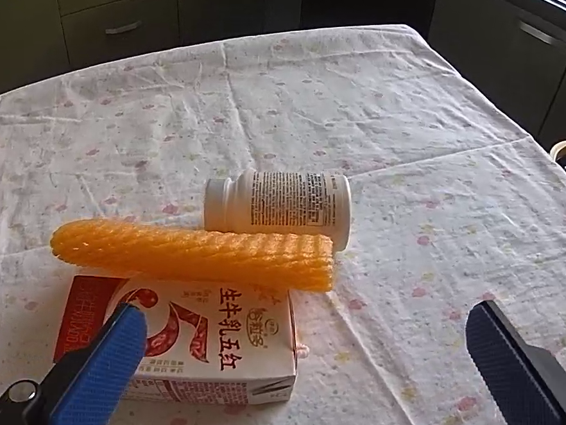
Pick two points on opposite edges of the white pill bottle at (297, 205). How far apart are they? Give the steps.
True span ≈ 8.3 cm
Edge pixels: (205, 190), (350, 214)
Apparent span = √((350 − 205)² + (214 − 190)²) = 147 px
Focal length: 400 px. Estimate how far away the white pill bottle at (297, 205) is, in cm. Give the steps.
Distance = focal length × true span / apparent span = 400 × 8.3 / 147 = 22.6 cm
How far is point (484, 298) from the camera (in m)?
0.228
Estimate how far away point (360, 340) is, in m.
0.205
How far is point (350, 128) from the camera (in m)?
0.349
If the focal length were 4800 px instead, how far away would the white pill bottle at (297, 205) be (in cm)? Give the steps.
Distance = focal length × true span / apparent span = 4800 × 8.3 / 147 = 271.0 cm
